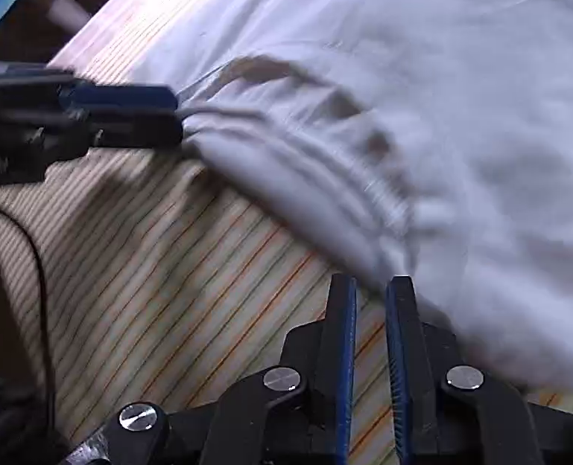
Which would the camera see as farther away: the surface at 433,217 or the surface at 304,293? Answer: surface at 304,293
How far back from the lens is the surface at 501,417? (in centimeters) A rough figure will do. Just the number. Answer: 6
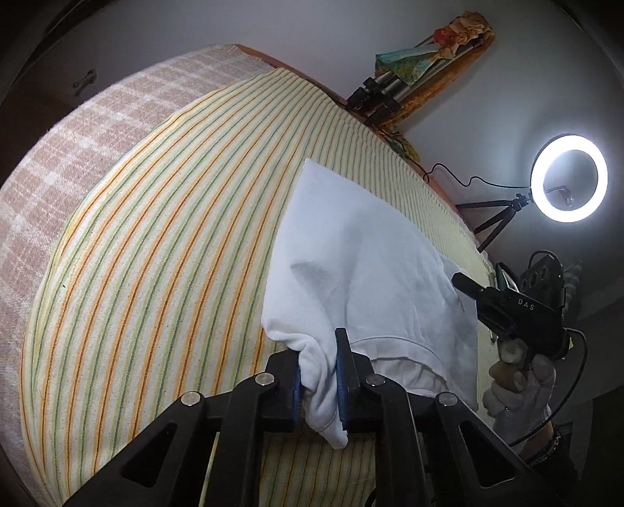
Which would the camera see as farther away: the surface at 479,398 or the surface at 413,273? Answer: surface at 479,398
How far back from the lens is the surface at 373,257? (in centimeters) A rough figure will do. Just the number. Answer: 19
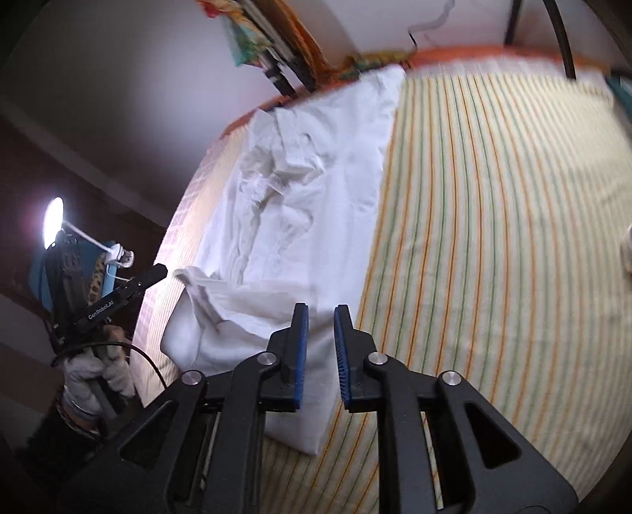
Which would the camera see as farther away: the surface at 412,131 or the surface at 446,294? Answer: surface at 412,131
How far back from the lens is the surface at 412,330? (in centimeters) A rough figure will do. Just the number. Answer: 13
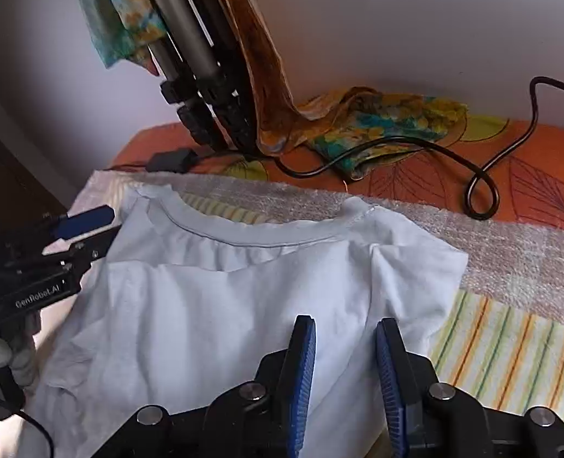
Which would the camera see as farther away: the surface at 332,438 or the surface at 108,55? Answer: surface at 108,55
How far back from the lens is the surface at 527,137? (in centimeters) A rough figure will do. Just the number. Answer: 14
